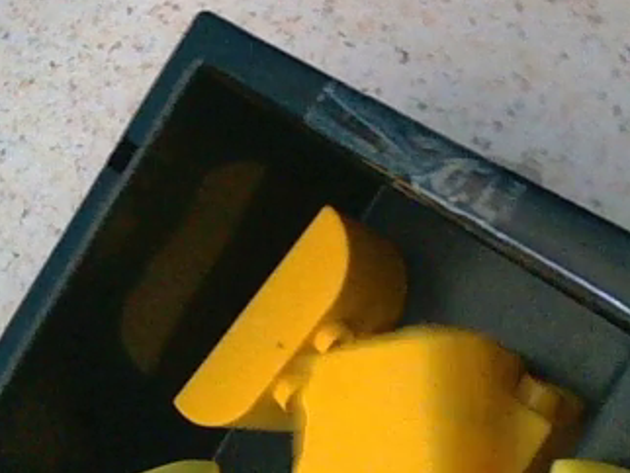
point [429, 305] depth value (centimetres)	19.7
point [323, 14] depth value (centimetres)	24.9
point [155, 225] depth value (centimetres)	17.2
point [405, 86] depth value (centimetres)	22.3
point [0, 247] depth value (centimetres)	31.4
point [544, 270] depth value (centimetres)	10.8
